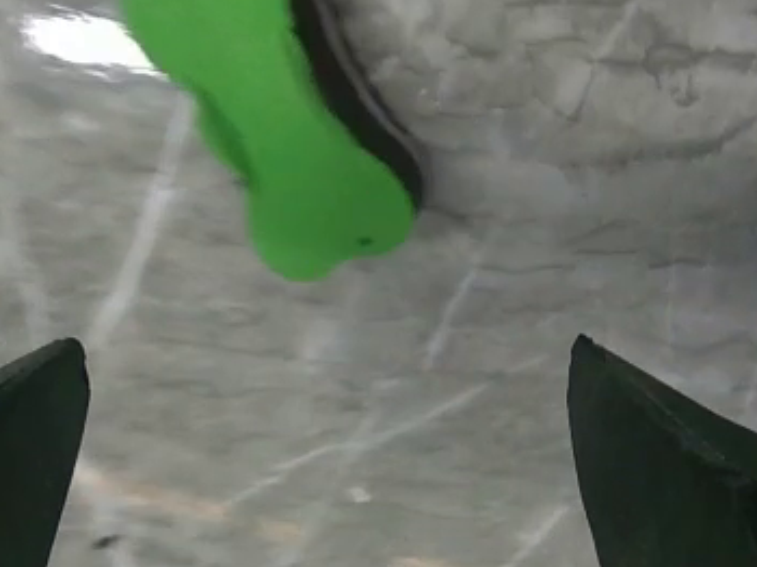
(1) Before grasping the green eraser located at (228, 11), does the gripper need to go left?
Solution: yes
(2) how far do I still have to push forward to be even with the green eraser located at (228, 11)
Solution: 56 millimeters
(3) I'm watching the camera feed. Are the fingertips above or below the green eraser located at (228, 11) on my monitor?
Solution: below
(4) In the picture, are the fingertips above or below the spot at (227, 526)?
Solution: above
